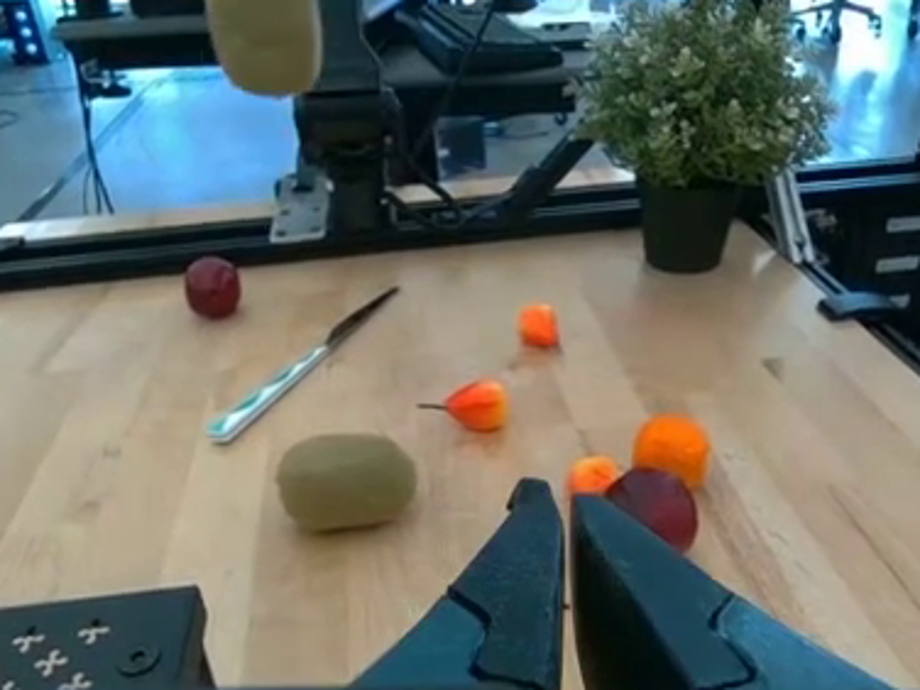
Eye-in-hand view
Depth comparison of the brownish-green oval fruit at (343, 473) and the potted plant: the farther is the potted plant.
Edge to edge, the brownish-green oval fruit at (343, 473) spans 0.047 metres.
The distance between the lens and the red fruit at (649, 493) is 0.366 metres.
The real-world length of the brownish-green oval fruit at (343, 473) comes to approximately 0.067 metres.
